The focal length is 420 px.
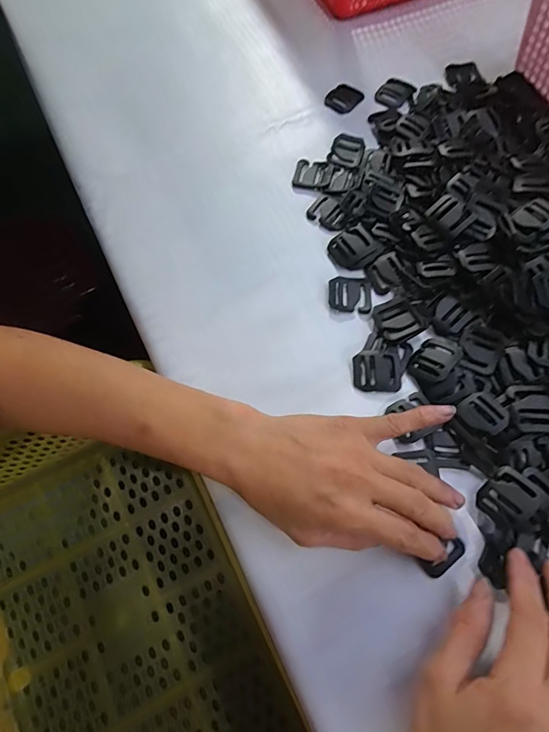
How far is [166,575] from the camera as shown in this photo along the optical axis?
0.37 m

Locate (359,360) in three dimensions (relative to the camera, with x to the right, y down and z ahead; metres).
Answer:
(0.064, -0.004, 0.310)

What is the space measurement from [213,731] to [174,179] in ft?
1.53

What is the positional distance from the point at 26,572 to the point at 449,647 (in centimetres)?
34.8

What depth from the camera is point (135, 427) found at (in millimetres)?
259

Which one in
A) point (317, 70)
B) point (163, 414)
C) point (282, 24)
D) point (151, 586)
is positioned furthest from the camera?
point (282, 24)

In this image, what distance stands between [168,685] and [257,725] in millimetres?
78

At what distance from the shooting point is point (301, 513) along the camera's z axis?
0.764 ft

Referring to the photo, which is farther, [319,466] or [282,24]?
[282,24]

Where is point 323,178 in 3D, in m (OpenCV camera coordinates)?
(0.044, -0.168, 0.377)

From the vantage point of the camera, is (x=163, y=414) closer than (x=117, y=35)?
Yes

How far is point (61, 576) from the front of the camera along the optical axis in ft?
1.22

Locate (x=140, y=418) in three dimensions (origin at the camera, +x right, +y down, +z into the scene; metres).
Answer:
(-0.082, 0.032, 0.258)

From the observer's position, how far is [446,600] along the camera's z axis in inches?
10.02

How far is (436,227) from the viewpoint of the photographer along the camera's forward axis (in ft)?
1.08

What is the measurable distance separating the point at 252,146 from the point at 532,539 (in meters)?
0.39

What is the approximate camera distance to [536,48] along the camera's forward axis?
377 mm

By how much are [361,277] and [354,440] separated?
0.506 feet

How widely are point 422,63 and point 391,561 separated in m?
0.47

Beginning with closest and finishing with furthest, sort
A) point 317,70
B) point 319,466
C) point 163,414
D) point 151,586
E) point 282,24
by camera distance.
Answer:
1. point 319,466
2. point 163,414
3. point 151,586
4. point 317,70
5. point 282,24

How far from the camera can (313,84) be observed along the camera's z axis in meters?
0.43

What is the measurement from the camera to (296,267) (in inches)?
13.79

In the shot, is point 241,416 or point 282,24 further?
point 282,24
